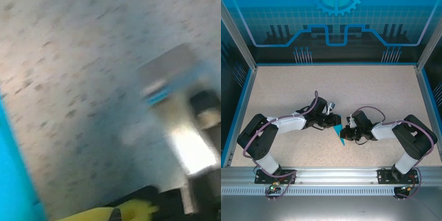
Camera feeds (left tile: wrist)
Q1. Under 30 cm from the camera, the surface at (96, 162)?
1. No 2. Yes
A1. 2.

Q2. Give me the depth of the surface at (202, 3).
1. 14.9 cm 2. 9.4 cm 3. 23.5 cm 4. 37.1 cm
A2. 3.

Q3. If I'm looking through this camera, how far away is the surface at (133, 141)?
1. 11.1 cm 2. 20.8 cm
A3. 2.

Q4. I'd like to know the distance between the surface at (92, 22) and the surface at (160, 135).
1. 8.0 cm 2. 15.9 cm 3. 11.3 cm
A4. 1.

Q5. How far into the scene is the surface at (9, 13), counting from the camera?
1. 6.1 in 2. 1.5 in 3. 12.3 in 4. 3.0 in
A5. 1.

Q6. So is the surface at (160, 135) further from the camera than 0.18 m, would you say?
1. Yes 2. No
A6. 1.

